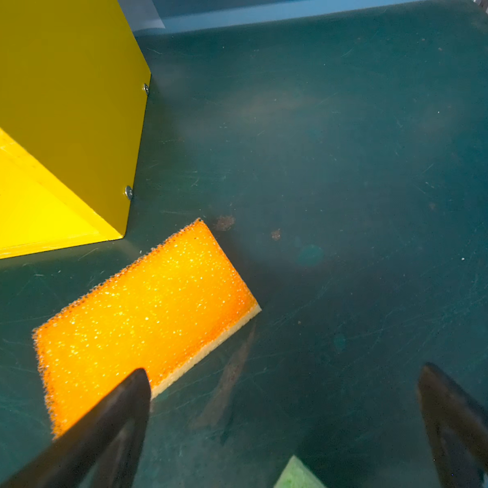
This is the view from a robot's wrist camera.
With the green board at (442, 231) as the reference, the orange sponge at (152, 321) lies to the left in the picture.
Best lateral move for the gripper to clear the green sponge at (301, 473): left.
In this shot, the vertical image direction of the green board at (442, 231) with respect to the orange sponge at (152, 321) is up.
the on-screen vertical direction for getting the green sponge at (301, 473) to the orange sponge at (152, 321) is up
